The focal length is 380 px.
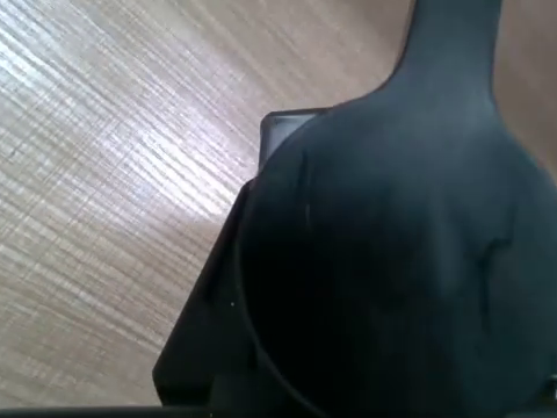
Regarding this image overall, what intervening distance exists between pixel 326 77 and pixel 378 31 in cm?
5.4

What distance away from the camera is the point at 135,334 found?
16.0 cm

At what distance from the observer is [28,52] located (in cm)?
15.0

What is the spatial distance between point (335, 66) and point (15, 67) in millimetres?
152

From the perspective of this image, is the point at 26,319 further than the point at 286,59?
No

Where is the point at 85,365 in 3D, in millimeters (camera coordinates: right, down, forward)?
(-77, 62, 152)

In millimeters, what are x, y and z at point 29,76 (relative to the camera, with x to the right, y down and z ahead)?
(-97, -52, 150)

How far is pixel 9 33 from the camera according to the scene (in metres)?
0.148

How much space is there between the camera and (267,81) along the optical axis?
0.194 metres

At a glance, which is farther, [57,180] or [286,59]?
[286,59]

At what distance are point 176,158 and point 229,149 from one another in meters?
0.025

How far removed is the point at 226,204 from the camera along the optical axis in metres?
0.180

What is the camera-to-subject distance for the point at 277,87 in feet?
0.644

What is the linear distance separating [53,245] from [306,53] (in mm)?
154

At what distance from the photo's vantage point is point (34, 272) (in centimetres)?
14.7

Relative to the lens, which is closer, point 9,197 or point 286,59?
point 9,197

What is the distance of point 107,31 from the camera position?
16.3cm

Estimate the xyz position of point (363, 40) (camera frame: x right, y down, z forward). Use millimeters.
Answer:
(52, -102, 224)

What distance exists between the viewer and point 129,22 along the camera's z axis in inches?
6.59

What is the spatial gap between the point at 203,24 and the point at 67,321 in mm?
144
